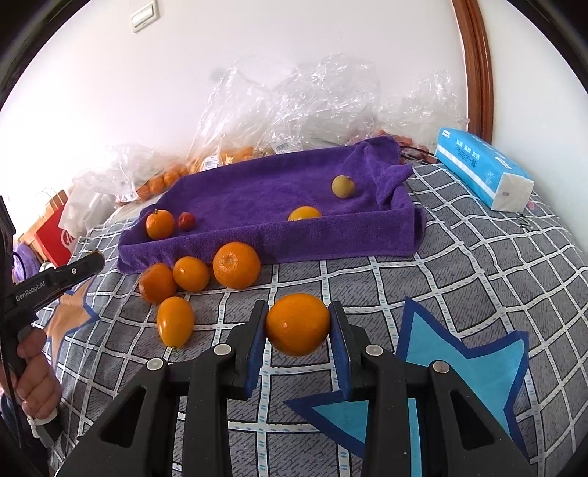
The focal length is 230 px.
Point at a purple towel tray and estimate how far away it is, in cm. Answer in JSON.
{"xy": [256, 190], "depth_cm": 32.6}
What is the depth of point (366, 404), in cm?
9.9
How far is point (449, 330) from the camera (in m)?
0.122
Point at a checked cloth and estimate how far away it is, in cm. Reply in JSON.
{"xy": [478, 264], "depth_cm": 13.8}
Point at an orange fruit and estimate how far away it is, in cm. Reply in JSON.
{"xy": [298, 324], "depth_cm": 9.5}
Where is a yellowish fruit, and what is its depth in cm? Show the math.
Location: (344, 186)
Endpoints: (331, 186), (355, 186)
Size in pixels = 355 − 331 = 24 px
True size ≈ 2.8 cm
Depth = focal length × true size / size in pixels = 230 × 2.8 / 24 = 26.8 cm
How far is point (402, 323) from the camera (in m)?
0.136
